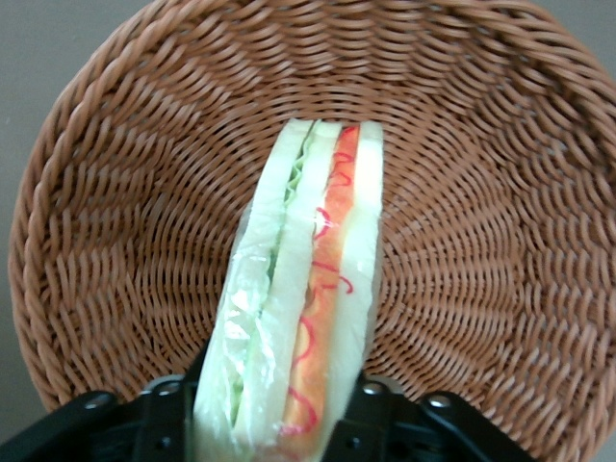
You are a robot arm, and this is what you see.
Q1. In terms of distance to the camera, which is greater: the sandwich at column 308, row 289 or the surface at column 169, row 122?
A1. the surface at column 169, row 122

Q2. Give me the depth of the surface at column 493, row 370.
A2. 21.5 cm

Q3. Between the surface at column 333, row 379 and the surface at column 265, row 87, what's closest to the camera?
A3. the surface at column 333, row 379

Q4. Compute the depth difference, the surface at column 145, row 222 minus the surface at column 37, row 448.
A4. 11.7 cm

Q5. For this image, determine the depth of the surface at column 572, row 320.
A5. 19.0 cm

Q6. what is distance between the sandwich at column 308, row 289 and the surface at column 493, row 370
A6. 15.0 cm

